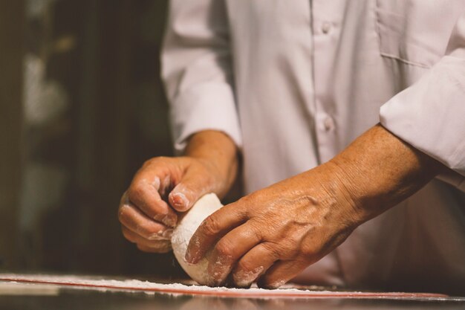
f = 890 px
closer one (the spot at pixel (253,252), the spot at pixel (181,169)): The spot at pixel (253,252)
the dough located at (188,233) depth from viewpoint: 941 mm
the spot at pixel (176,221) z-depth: 961 mm
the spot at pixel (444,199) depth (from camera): 933 mm
